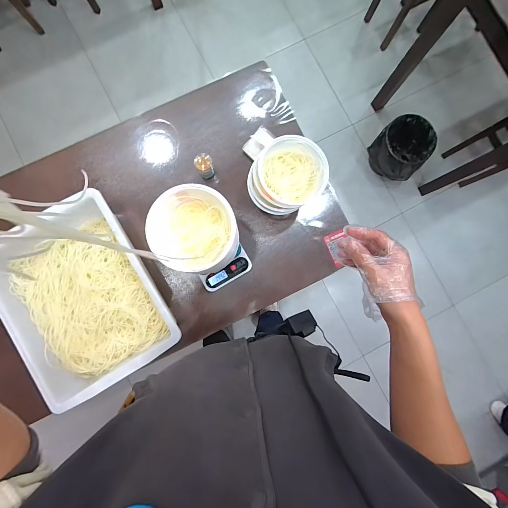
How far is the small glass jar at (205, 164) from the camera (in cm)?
75.9
